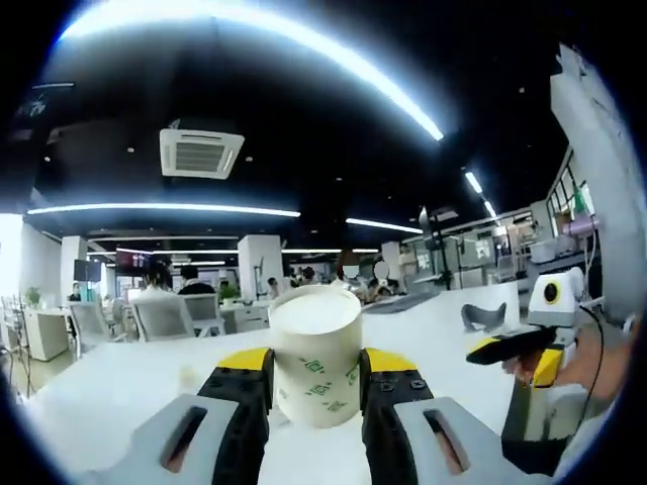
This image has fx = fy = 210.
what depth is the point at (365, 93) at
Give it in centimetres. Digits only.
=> 167.8
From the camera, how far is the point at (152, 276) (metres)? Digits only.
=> 1.060
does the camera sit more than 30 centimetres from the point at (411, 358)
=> Yes.
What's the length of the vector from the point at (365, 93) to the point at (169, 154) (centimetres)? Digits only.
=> 213.9
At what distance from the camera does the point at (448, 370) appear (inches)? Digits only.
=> 14.0
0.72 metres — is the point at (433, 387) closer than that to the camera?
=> Yes.
